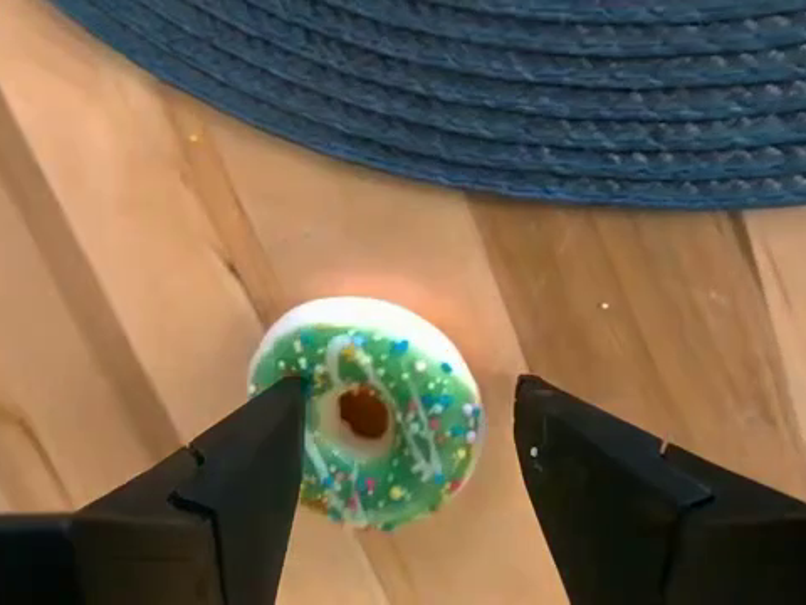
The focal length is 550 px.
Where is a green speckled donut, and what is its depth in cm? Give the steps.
Pixel: (370, 410)
Edges: (321, 300), (422, 514)
Span in pixels = √((422 − 321)² + (514 − 300)²) = 237 px
Actual span ≈ 4.6 cm
Depth = focal length × actual span ÷ span in pixels = 550 × 4.6 ÷ 237 = 10.7 cm
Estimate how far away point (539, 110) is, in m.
0.09
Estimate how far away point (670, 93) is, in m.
0.08
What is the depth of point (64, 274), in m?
0.13
